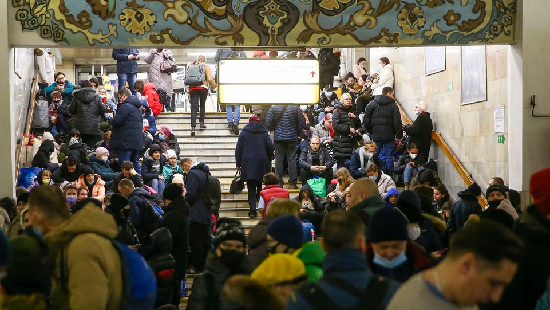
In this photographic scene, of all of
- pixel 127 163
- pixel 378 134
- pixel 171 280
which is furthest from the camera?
pixel 378 134

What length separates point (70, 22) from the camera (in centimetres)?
969

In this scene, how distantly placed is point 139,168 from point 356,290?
37.1 ft

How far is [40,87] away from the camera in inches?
639

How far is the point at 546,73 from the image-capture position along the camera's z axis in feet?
33.7

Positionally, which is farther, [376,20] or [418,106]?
[418,106]

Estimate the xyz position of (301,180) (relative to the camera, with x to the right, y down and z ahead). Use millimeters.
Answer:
(489, 468, 14800)

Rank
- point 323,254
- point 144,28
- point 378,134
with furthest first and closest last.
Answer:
point 378,134, point 144,28, point 323,254

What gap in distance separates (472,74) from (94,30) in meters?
7.03

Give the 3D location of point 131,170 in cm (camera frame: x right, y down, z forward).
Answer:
(-223, 24, 1260)

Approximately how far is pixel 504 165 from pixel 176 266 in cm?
560

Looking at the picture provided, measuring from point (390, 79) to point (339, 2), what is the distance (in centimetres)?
828

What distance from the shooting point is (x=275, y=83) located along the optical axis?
1041 centimetres

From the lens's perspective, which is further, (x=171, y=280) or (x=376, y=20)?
(x=376, y=20)

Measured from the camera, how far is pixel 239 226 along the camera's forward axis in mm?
5354

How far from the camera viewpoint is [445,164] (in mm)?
15300

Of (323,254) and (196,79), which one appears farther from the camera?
(196,79)

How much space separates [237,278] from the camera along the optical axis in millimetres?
4037

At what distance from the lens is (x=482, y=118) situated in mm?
13631

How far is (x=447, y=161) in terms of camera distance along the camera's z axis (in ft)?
49.8

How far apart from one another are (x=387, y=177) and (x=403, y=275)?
8407 millimetres

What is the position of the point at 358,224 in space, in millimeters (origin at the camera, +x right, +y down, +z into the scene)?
(367, 306, 3578)

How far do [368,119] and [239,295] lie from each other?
1126 centimetres
